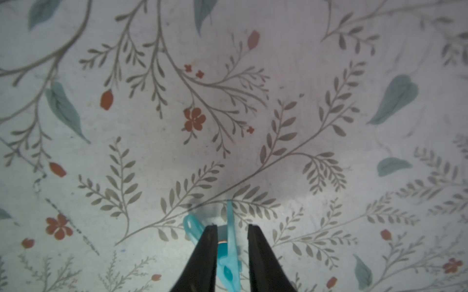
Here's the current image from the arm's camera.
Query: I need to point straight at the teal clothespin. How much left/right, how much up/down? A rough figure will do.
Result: Left by 0 cm and down by 2 cm.
